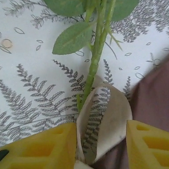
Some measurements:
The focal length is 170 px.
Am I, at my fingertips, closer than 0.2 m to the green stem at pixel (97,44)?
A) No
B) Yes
B
